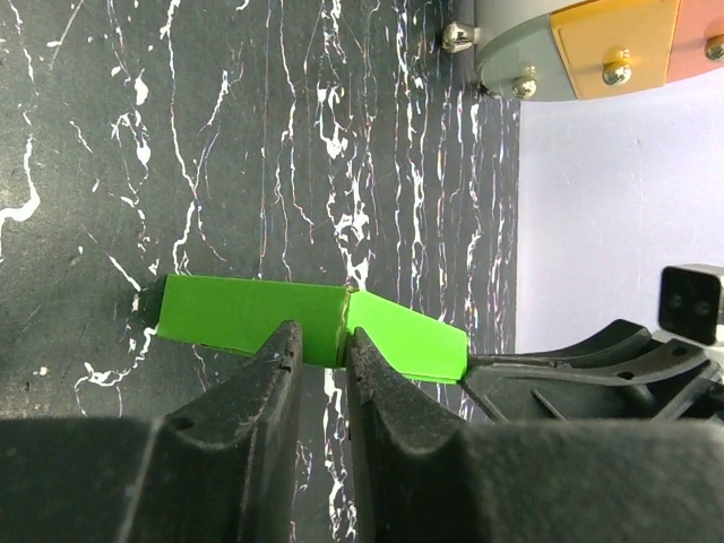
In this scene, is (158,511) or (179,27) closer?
(158,511)

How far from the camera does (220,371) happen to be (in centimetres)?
20.9

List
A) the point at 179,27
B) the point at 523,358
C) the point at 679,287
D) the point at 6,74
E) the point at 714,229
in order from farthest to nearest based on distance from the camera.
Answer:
the point at 714,229
the point at 679,287
the point at 523,358
the point at 179,27
the point at 6,74

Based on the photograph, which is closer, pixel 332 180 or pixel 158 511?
pixel 158 511

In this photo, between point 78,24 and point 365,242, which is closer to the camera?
point 78,24

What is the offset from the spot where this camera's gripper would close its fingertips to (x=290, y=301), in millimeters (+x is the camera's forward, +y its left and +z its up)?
(3, 10, 10)

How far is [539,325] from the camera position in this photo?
0.771 meters

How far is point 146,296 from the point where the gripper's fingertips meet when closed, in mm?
72

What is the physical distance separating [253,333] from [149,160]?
0.077 metres

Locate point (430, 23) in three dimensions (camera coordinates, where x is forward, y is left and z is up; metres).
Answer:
(0.424, -0.058, 0.212)

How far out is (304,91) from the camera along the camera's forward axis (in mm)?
261

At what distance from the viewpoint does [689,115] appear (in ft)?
2.265

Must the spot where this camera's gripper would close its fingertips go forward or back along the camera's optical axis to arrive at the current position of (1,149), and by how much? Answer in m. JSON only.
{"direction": "back", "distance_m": 0.018}

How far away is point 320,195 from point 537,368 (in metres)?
0.149

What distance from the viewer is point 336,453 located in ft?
0.973

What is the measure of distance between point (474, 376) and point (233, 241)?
135 millimetres

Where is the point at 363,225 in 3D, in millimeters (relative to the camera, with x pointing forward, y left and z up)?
(322, -1, 30)

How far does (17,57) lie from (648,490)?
173 millimetres

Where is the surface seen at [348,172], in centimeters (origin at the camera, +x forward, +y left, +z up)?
(30.4, 0.9, 6.1)

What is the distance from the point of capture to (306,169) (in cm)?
26.4

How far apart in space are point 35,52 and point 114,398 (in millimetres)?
113

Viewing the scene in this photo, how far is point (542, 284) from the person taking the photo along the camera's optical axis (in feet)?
2.526

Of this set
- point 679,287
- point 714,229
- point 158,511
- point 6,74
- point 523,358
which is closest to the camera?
point 158,511

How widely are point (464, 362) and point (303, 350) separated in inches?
5.12

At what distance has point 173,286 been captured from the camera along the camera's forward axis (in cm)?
17.7

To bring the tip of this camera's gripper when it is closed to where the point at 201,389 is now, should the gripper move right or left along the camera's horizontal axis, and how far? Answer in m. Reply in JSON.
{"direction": "left", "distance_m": 0.054}

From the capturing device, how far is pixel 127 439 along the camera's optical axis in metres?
0.031
